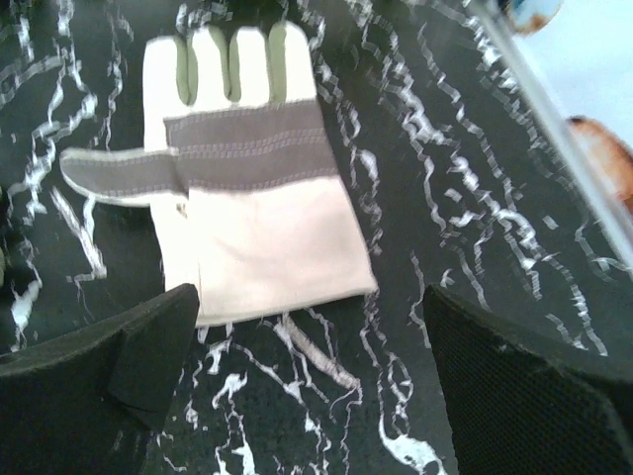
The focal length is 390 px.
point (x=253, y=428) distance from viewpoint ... 8.1 in.
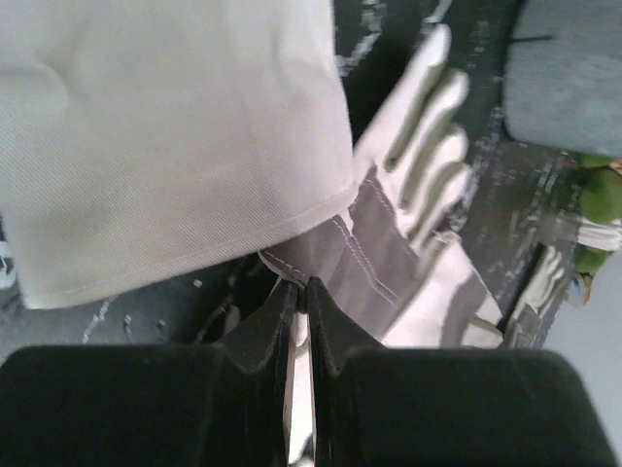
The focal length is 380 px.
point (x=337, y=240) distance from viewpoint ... 8.0 in.
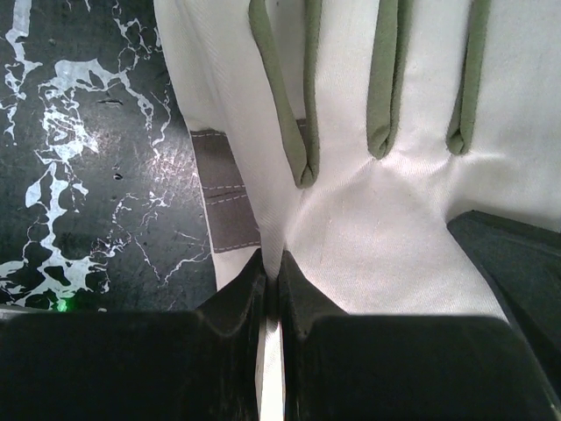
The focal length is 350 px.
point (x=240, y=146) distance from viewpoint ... 4.7 in.
